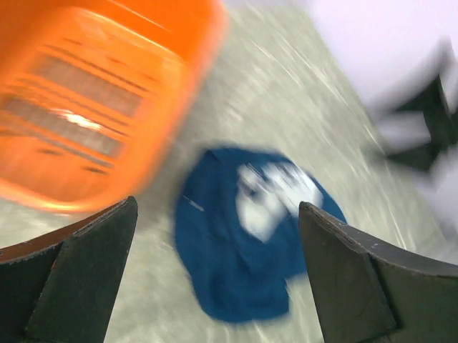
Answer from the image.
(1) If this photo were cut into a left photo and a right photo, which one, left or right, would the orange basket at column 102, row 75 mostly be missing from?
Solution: right
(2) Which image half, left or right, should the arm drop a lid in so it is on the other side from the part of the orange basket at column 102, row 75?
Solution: right
